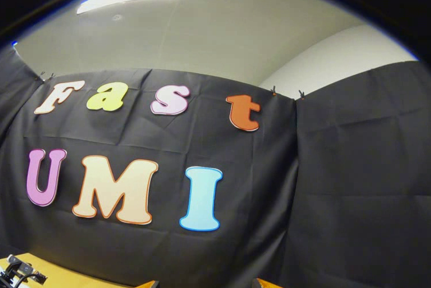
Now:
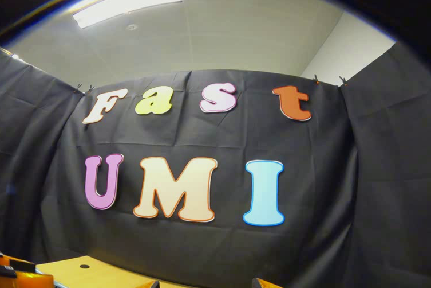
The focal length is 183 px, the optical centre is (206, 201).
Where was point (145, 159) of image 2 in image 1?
[87, 156]
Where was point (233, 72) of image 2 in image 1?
[193, 75]
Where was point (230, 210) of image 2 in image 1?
[167, 214]
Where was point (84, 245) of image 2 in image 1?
[24, 242]
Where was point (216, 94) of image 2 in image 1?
[169, 96]
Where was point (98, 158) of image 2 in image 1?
[42, 152]
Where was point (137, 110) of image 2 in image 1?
[88, 104]
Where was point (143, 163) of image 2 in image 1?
[85, 160]
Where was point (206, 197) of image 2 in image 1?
[144, 200]
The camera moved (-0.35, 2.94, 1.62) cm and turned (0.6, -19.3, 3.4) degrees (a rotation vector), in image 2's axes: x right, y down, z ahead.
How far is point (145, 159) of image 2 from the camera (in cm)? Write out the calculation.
Match in image 1: (87, 156)
Lens distortion: too large to triangulate
Depth ≈ 80.5 cm
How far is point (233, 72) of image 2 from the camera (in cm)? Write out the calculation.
Match in image 1: (193, 75)
Lens distortion: too large to triangulate
Depth ≈ 81.8 cm
